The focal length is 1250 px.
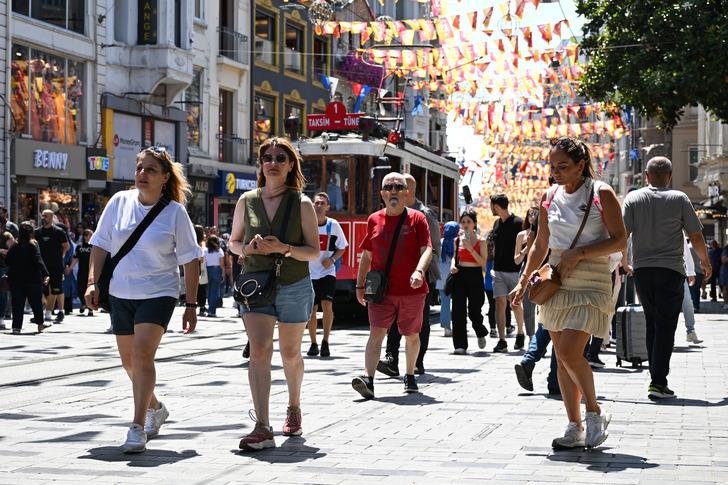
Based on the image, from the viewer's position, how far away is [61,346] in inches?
612

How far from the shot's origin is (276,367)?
12.4m

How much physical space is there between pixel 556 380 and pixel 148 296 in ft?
13.4

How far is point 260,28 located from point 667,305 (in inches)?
1393

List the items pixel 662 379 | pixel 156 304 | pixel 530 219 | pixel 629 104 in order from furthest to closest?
pixel 629 104, pixel 530 219, pixel 662 379, pixel 156 304

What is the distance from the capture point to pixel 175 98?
36844 millimetres

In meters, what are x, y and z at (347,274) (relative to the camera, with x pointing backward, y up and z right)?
(-20.14, -0.51, -0.27)

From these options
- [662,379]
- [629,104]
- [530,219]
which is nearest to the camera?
[662,379]

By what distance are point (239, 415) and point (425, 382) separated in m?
2.73

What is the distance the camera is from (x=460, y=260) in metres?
14.7

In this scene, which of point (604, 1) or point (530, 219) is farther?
point (604, 1)

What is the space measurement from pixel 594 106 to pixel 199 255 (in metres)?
25.4

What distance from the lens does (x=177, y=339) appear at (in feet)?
56.7

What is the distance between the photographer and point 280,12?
147 ft

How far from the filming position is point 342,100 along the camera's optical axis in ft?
168

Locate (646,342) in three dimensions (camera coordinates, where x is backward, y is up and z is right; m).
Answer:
(-10.77, -0.86, 2.43)

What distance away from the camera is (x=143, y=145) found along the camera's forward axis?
3434 cm

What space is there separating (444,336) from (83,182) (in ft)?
52.0

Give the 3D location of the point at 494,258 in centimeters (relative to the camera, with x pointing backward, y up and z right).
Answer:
(-1480, -19, 154)

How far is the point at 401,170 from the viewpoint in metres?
21.6

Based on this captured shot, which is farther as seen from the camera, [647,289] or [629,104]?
[629,104]

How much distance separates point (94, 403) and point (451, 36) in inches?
536

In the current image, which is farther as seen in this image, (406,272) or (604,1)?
(604,1)
